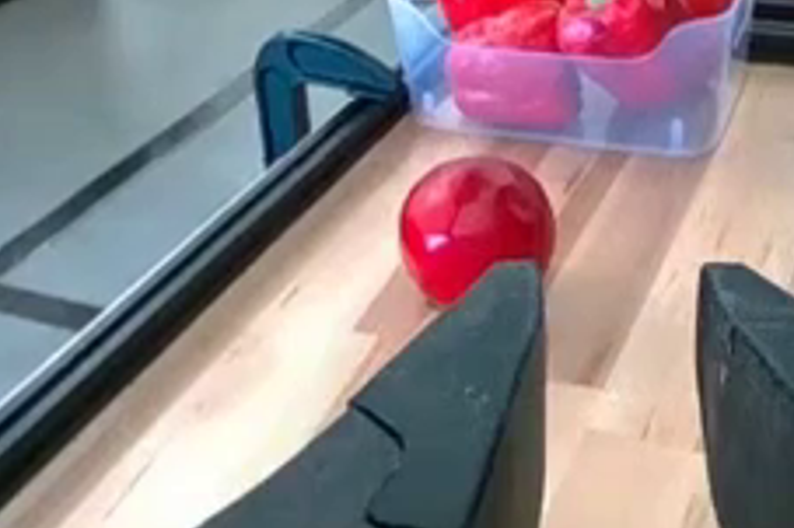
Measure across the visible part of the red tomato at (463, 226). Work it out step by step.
Real size ≈ 6.6 cm
Opposite edges: (403, 249), (547, 196)
Size in pixels = √((547 - 403)² + (249 - 196)²) = 153 px
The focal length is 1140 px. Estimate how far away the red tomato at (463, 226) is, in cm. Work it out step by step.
Distance = focal length × real size / size in pixels = 1140 × 6.6 / 153 = 49.2 cm
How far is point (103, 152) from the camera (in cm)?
253.1
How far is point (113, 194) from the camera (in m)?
2.36
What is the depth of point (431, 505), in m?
0.06
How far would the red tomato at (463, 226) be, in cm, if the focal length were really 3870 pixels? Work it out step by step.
Distance = focal length × real size / size in pixels = 3870 × 6.6 / 153 = 166.9 cm
